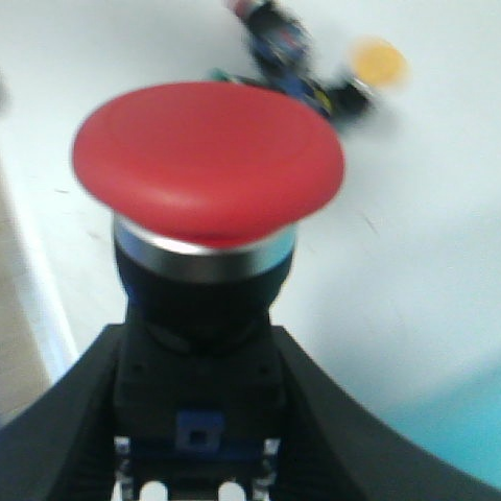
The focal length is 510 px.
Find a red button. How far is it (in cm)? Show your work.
Location: (215, 164)
Endpoints: (77, 135), (338, 188)
Apparent span = √((338 − 77)² + (188 − 135)²) = 266 px
True span ≈ 4.1 cm
Distance from the camera = focal length × true span / apparent span = 510 × 4.1 / 266 = 7.9 cm
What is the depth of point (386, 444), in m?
0.070
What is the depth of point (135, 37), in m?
0.370
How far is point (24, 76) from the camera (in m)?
0.347
